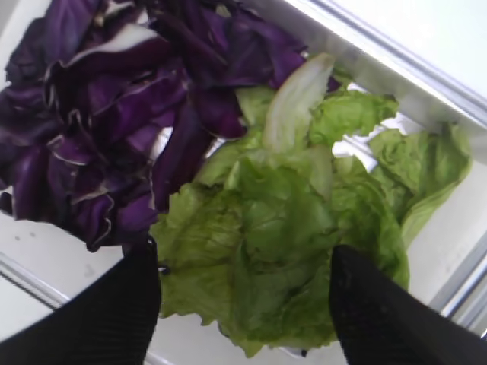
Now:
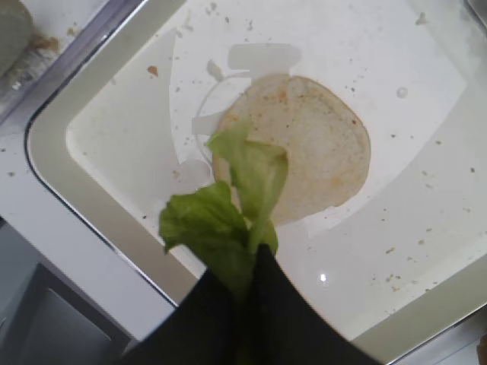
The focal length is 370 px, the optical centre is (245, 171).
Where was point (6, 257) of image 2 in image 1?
out of view
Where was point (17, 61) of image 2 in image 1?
out of view
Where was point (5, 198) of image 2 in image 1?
out of view
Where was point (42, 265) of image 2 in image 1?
out of view
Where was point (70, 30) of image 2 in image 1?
out of view
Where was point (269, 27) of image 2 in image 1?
out of view
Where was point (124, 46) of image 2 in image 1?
out of view
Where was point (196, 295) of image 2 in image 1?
on the gripper
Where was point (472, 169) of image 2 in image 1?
out of view
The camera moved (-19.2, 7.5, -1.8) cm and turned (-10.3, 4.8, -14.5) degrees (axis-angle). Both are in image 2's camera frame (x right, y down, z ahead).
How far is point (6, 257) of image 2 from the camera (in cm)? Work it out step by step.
Same point in image 1: out of view, so can't triangulate
Estimated depth ≈ 46.2 cm
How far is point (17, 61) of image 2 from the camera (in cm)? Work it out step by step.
Same point in image 1: out of view, so can't triangulate
Estimated depth ≈ 21.8 cm
